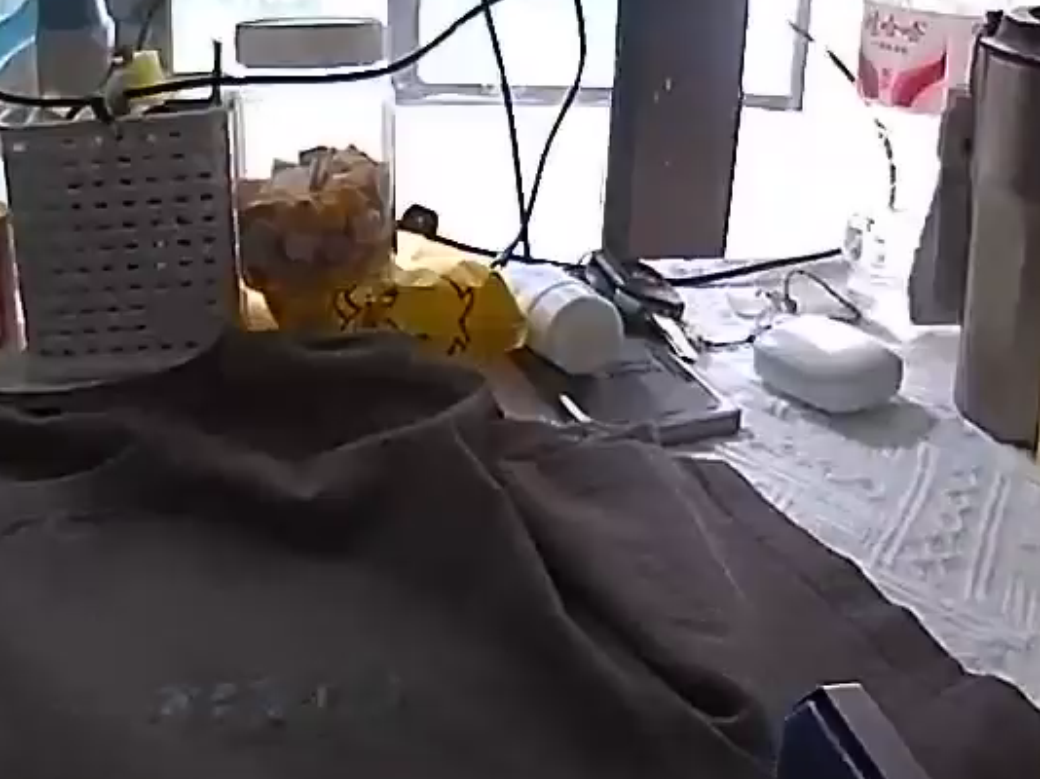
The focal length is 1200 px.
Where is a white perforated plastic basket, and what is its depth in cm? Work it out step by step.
Position in the image: (125, 224)
Edges: (15, 243), (235, 228)
Size in pixels = √((235 − 15)² + (243 − 228)²) = 221 px
Physical size ≈ 9.3 cm
Depth = focal length × physical size / size in pixels = 1200 × 9.3 / 221 = 50.5 cm
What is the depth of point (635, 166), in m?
0.67
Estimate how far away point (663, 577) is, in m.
0.33
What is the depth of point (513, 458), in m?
0.40
